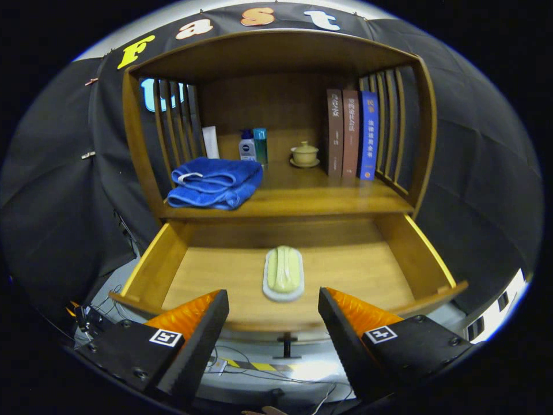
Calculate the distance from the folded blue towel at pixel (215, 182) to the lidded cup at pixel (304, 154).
272 millimetres
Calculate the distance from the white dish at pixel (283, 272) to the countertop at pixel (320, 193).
203 millimetres
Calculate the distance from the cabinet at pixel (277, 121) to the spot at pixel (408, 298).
636 millimetres
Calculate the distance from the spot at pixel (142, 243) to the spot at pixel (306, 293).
1490 millimetres
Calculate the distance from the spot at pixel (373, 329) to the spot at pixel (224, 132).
656 millimetres
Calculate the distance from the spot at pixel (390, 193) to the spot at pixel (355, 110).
241 millimetres
